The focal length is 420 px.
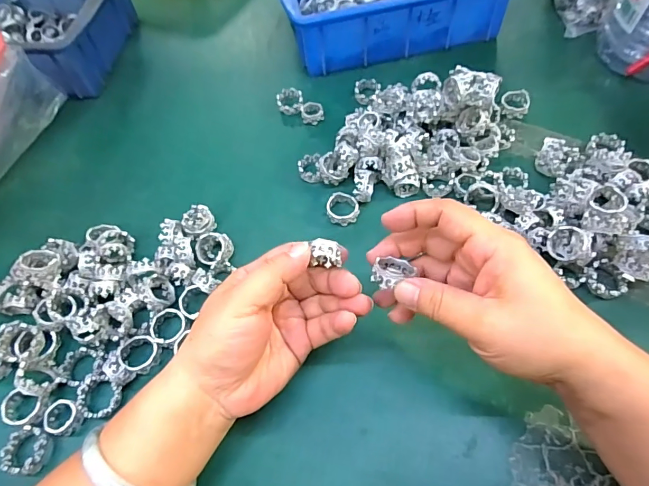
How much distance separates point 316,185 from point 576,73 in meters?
0.302

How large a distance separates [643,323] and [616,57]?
292mm

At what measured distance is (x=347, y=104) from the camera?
17.54 inches

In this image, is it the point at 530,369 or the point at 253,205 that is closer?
the point at 530,369

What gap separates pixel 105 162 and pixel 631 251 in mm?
466

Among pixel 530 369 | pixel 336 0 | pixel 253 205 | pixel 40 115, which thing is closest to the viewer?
pixel 530 369

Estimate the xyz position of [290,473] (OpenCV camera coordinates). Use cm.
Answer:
(-2.2, 14.8, 26.9)

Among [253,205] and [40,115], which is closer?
[253,205]

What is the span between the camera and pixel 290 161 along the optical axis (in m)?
0.407

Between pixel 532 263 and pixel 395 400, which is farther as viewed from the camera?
pixel 395 400

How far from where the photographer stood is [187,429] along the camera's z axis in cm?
22.9

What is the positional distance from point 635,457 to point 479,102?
27.0 cm

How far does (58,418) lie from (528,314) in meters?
0.313

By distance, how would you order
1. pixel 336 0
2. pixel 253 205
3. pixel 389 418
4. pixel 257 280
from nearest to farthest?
pixel 257 280 → pixel 389 418 → pixel 253 205 → pixel 336 0

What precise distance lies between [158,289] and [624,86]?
1.595ft

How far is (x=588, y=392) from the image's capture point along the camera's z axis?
0.672 ft

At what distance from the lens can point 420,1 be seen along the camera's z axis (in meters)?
0.419

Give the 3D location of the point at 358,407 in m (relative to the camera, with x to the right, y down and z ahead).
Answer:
(0.023, 0.112, 0.284)

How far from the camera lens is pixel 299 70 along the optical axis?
476 millimetres

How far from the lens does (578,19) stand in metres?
0.463

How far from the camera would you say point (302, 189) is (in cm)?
38.9

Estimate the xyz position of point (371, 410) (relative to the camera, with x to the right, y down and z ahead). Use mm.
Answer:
(32, 113, 283)

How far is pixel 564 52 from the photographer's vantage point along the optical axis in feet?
1.500
